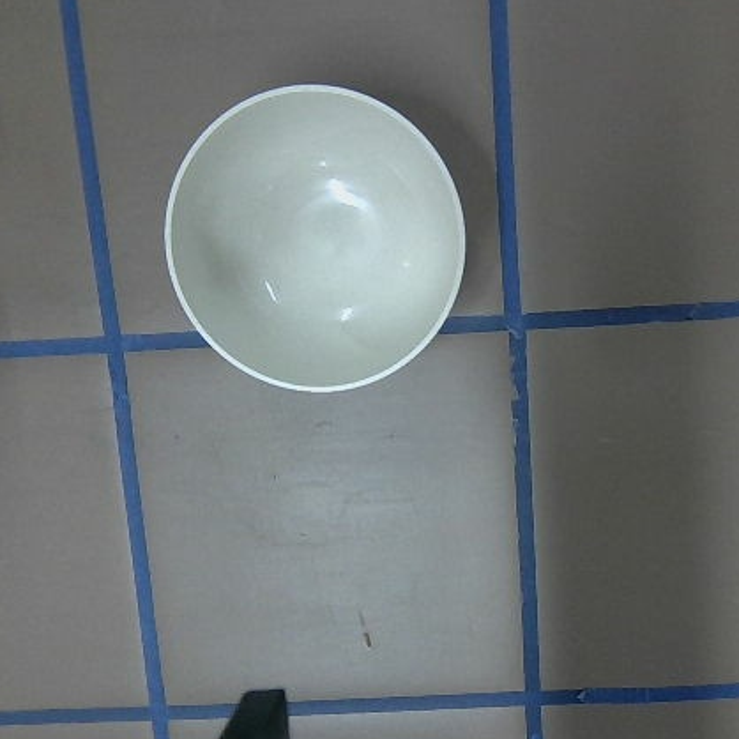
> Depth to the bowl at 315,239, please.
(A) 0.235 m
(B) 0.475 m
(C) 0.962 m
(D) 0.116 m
(B)
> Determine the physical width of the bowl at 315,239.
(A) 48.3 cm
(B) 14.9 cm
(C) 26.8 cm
(B)
